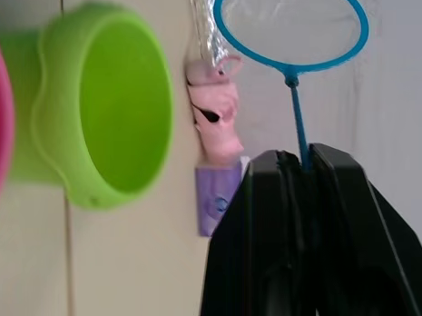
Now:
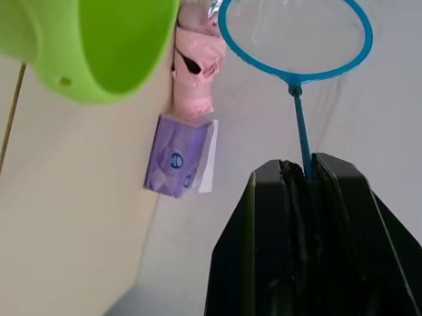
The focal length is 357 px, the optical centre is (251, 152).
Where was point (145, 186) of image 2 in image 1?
[200, 234]
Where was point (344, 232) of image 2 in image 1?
on the gripper
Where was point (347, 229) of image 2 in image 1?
on the gripper
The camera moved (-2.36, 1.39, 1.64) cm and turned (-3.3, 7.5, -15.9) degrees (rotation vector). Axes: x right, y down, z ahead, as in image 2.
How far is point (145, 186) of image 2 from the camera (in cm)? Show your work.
Same point in image 1: (200, 234)
Lens distortion: small
With the camera's turn undone = (200, 234) rotated by (3.3, -7.5, 15.9) degrees = (134, 191)
Disparity in x = 134 - 145 = -11 px
Pixels from centre = 134 - 251 = -117 px
Depth = (focal length * move right - pixels from centre * move ahead) / disparity = (357 * (-2.36) - (-117) * 1.64) / (-11) = (-842.52 - (-191.88)) / (-11) = -650.64 / (-11) = 59.1 cm
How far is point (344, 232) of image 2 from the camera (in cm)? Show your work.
Same point in image 1: it moves with the camera, so can't triangulate
Depth by eye ~ 6.3 cm
